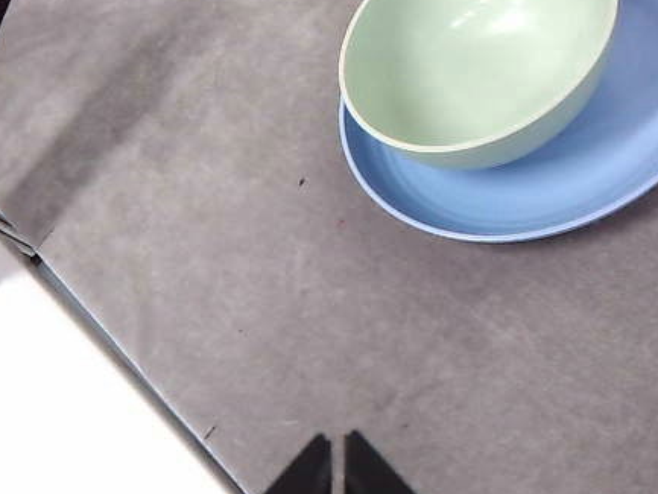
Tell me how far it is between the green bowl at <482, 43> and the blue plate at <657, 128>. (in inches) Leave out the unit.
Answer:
4.4
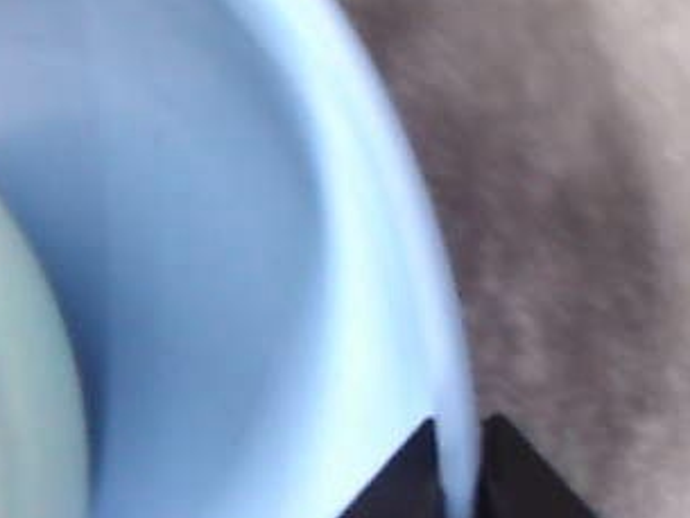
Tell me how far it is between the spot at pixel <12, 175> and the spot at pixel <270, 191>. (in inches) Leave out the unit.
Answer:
1.9
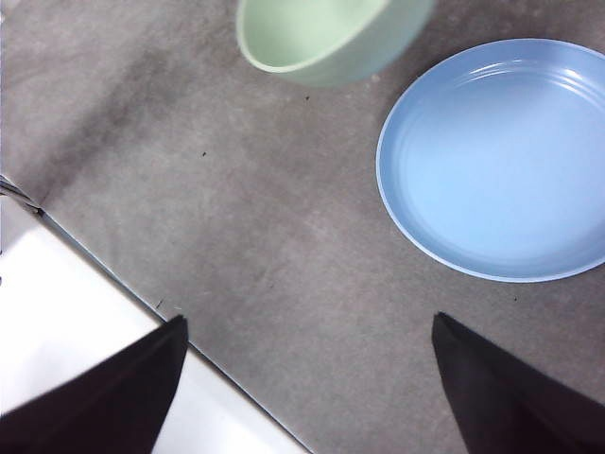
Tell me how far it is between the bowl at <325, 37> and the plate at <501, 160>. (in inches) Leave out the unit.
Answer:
6.9
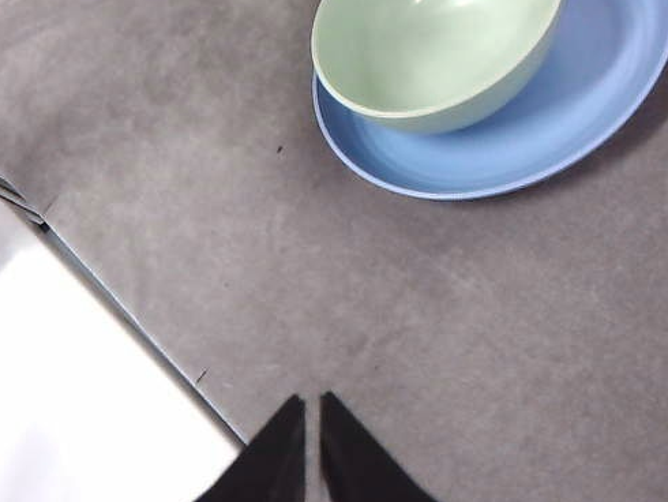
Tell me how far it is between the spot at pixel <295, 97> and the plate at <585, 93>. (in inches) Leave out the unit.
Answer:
7.4
